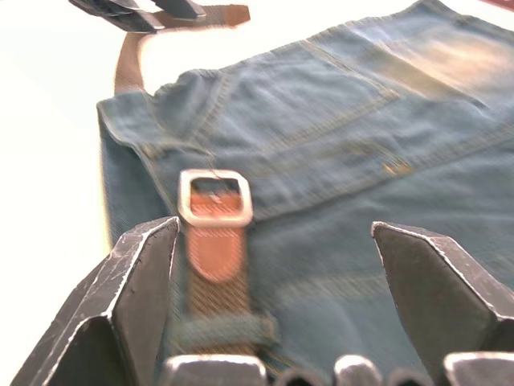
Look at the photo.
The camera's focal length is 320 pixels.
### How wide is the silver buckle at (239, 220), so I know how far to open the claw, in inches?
1.9 in.

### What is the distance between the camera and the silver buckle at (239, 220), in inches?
7.7 in.

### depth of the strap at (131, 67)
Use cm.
34.9 cm.

